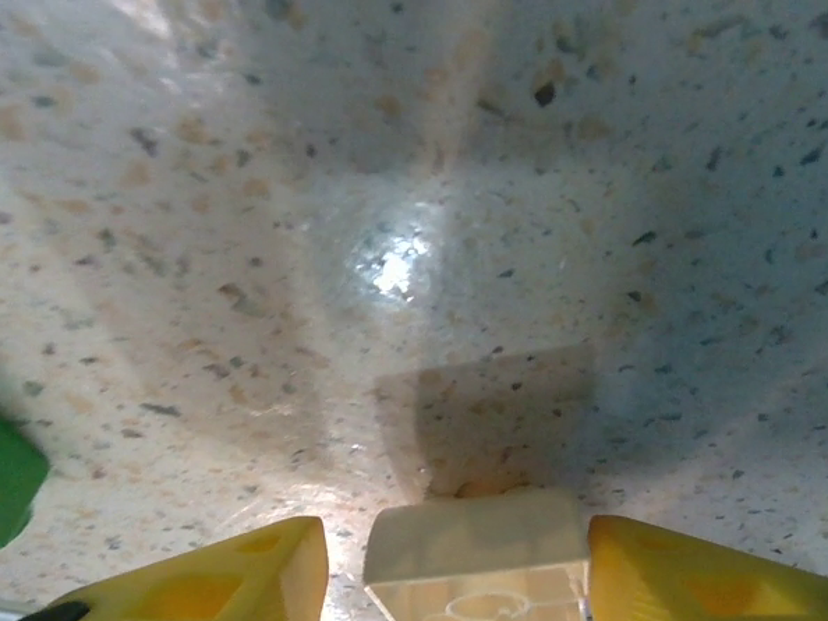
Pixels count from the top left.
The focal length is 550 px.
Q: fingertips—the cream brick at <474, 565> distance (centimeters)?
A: 1.7 cm
